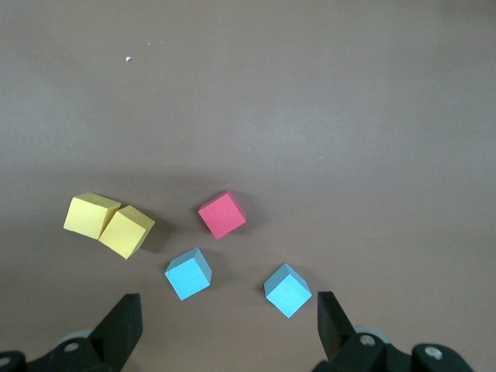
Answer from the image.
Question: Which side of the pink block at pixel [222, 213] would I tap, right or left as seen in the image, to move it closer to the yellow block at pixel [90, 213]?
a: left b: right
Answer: b: right

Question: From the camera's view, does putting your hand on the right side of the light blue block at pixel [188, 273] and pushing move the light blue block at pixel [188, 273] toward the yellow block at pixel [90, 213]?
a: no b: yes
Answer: b: yes

